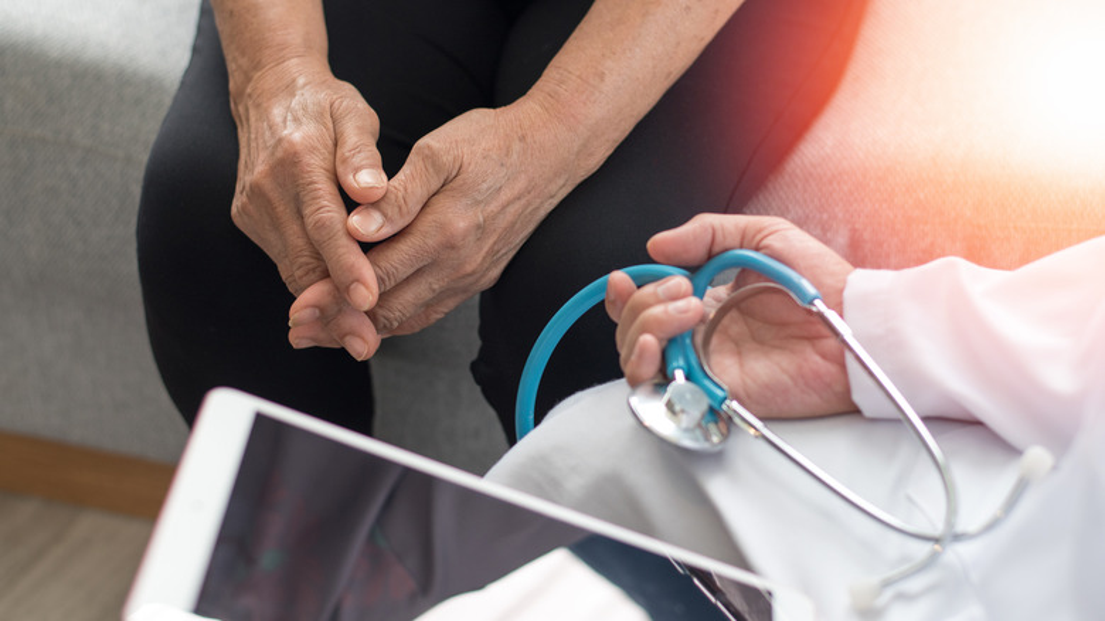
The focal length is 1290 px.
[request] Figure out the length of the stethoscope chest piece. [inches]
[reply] 2.0 in or so.
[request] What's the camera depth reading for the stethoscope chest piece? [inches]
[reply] It's roughly 24.0 in from the lens.
